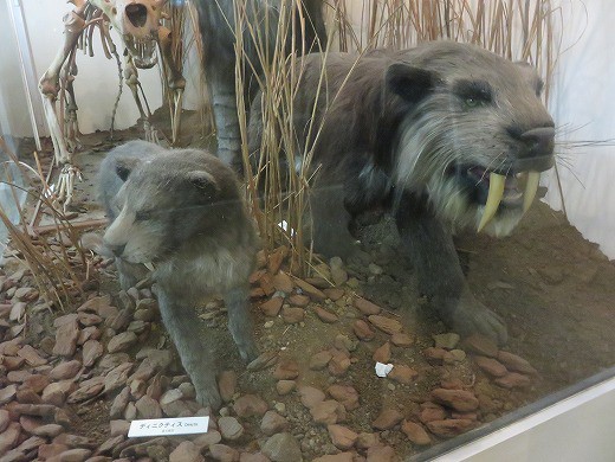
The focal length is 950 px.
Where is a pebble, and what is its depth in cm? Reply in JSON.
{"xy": [455, 399], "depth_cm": 141.4}
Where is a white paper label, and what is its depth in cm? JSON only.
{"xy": [168, 427], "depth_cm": 128.2}
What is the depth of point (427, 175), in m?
1.377
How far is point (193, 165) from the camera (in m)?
1.239
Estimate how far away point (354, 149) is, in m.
1.392
